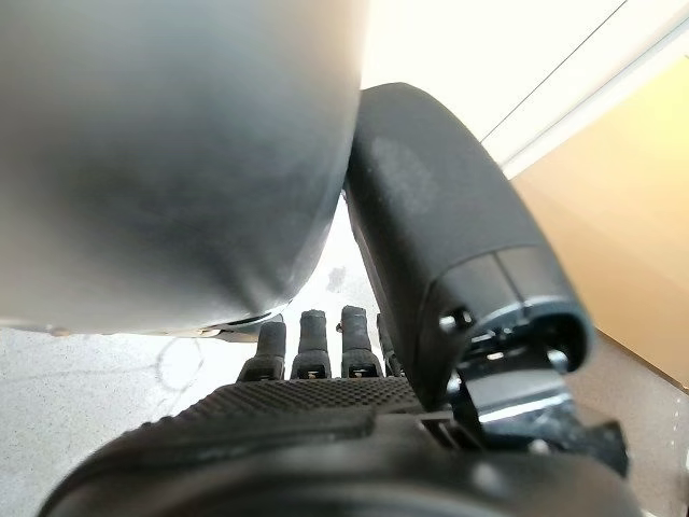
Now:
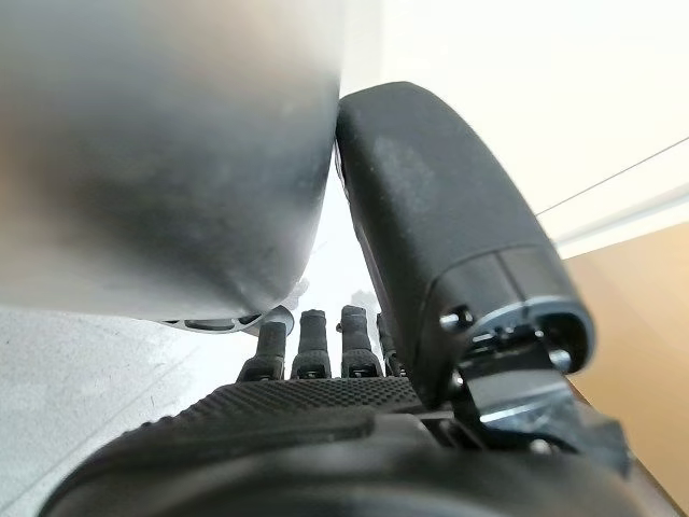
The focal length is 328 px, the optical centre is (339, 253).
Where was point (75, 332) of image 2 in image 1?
[61, 399]
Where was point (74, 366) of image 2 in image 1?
[73, 433]
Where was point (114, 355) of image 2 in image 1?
[111, 408]
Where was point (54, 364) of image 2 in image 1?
[50, 438]
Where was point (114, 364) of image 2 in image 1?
[114, 417]
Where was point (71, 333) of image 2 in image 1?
[57, 401]
